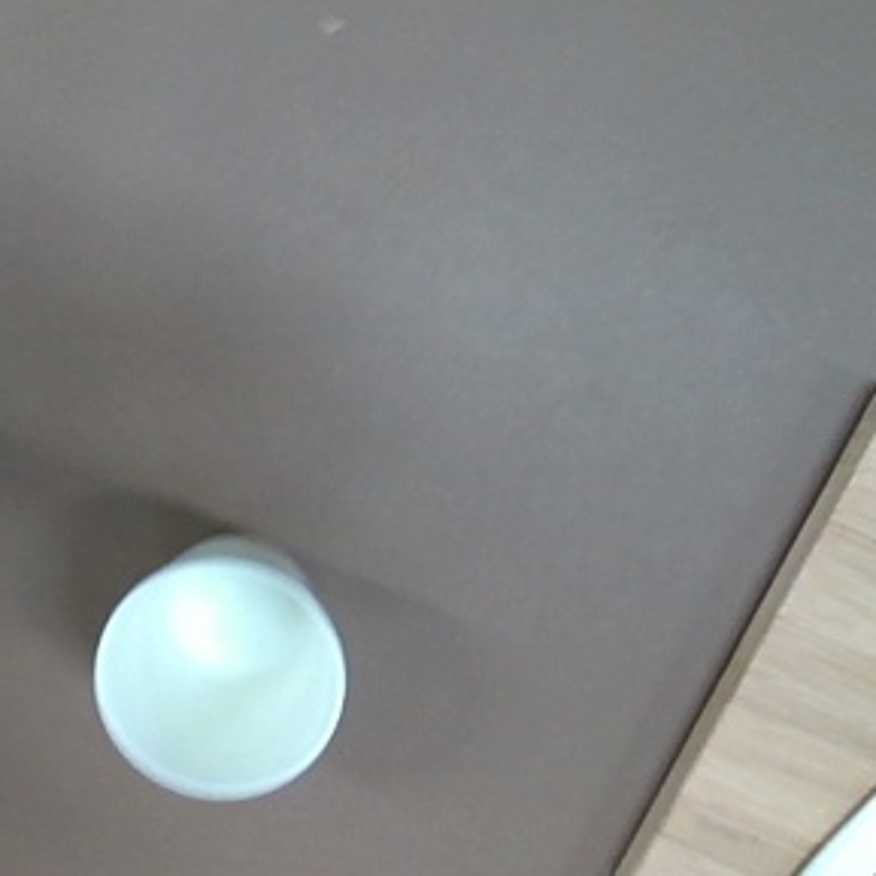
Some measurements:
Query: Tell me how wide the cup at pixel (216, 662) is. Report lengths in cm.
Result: 8.2 cm
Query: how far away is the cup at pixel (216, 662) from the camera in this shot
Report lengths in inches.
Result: 17.3 in
